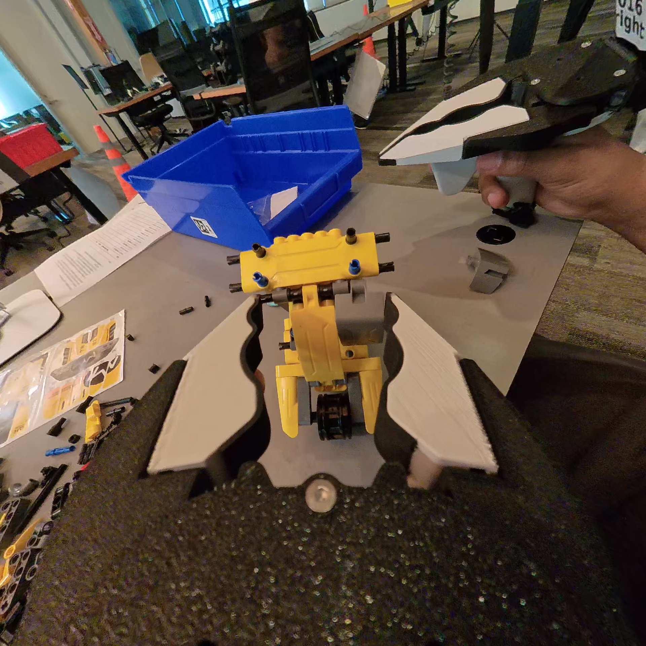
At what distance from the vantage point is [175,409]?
7.3cm

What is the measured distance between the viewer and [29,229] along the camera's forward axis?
3.197 m

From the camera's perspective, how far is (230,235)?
0.357 metres

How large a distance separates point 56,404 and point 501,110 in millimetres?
473

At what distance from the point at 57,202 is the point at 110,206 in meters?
2.412

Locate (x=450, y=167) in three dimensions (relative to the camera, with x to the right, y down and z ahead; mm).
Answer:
(106, -130, 226)

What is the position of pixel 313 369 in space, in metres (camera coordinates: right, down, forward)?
(-0.005, 0.026, 0.153)

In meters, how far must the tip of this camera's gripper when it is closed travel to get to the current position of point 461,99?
0.209

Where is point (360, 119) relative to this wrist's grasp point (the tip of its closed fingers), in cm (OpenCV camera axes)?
(38.5, -207.5, 263.2)

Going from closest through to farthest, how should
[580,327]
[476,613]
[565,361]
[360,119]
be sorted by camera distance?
1. [476,613]
2. [565,361]
3. [580,327]
4. [360,119]

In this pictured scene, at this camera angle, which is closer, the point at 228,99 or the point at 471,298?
the point at 471,298

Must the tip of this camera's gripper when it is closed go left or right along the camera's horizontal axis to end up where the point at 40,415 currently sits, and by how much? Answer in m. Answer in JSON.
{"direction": "left", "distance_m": 0.284}

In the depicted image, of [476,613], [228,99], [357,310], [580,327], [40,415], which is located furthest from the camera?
[228,99]

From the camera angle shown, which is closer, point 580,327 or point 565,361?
point 565,361

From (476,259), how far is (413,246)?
0.235ft

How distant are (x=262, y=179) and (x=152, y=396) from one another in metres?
0.542

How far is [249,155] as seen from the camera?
0.502m

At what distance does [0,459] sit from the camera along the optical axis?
24.8 cm

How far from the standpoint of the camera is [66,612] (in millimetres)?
41

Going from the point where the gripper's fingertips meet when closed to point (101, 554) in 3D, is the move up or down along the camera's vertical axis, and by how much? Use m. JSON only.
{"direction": "down", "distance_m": 0.055}

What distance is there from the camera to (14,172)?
329 mm

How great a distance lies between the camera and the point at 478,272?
9.36 inches

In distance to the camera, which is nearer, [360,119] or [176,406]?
[176,406]

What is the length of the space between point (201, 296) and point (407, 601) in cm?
34.8

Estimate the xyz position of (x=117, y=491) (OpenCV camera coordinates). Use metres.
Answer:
(-0.042, 0.035, 0.056)

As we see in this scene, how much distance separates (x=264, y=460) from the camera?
0.193 meters

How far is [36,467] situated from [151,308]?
0.185 meters
